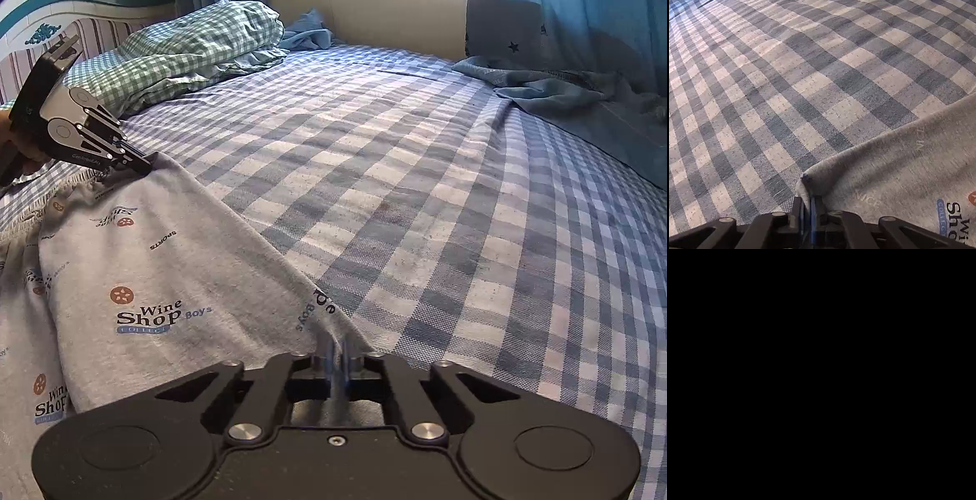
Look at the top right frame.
Prompt: Need depth of the pants near 950,165 from the camera.
Response: 17.0 cm

Prompt: What is the depth value of the spot at 911,220?
Response: 15.0 cm

Prompt: Which one is closer to the lens, the spot at 859,83 or the spot at 873,40, in this image?
Response: the spot at 859,83

Prompt: Which is farther from the spot the photo was taken from, the spot at 786,154 or the spot at 827,45?
Response: the spot at 827,45

Prompt: how far away is the spot at 697,215 from the camera in this shot
Response: 17.4 cm

